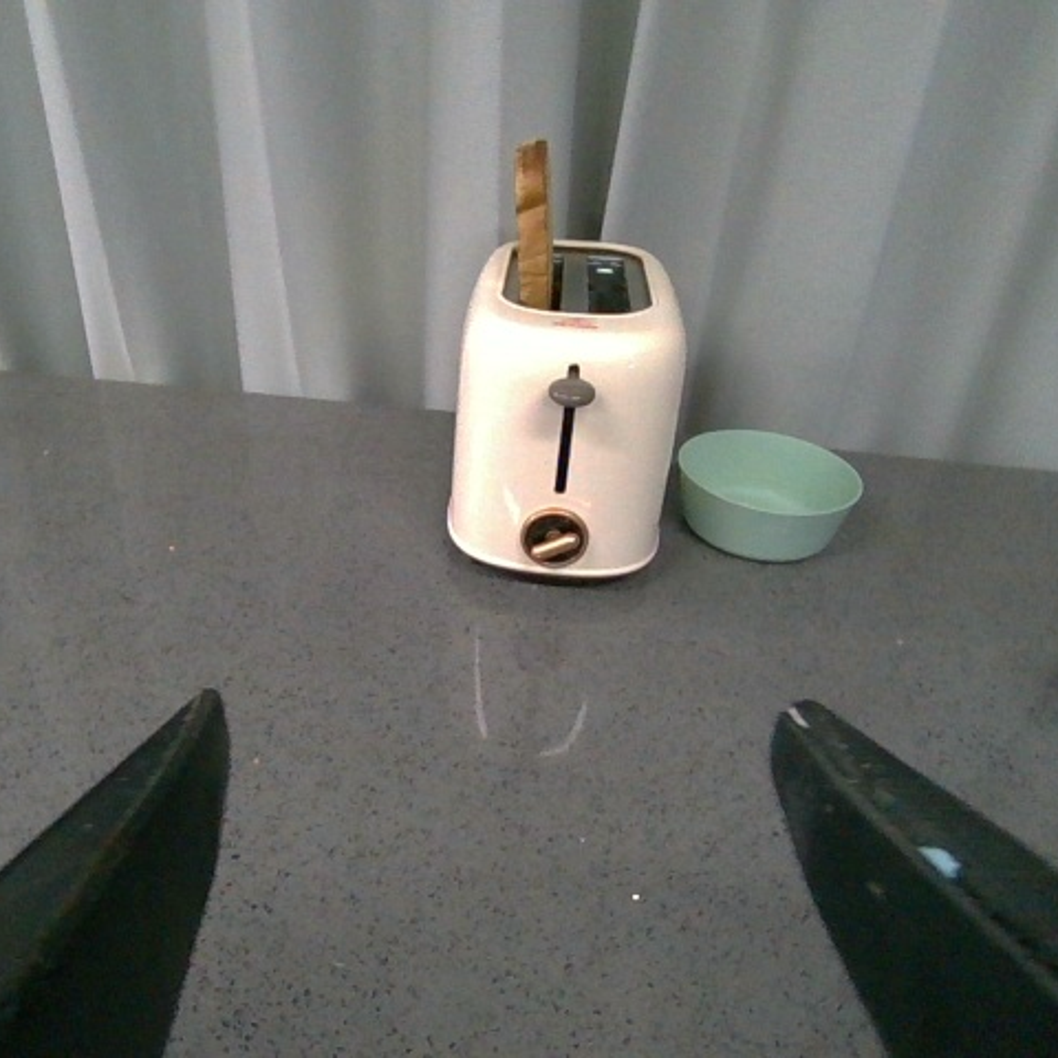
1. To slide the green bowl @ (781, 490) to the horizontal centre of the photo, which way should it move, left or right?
left
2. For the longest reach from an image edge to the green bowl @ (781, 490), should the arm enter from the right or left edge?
left
